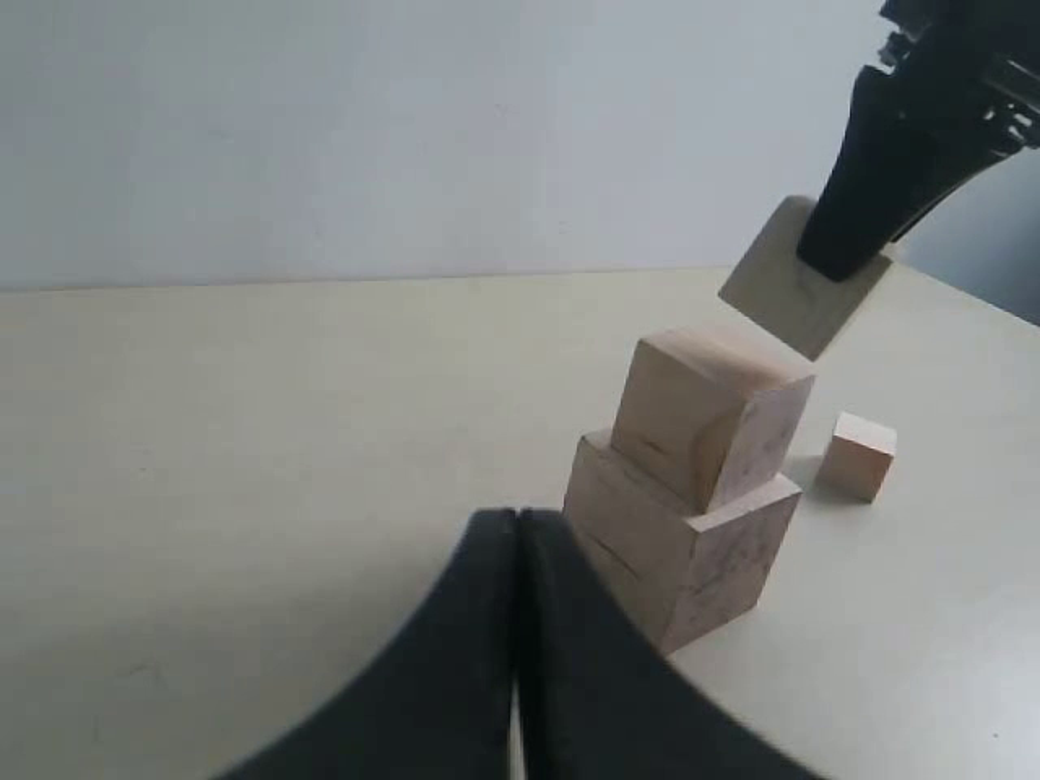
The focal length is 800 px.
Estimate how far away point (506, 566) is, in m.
0.097
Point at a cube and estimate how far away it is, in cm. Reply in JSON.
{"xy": [712, 405], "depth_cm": 35.0}
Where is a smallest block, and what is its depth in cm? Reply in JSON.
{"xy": [862, 454], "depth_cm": 52.3}
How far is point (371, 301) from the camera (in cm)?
70.8
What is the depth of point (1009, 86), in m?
0.260
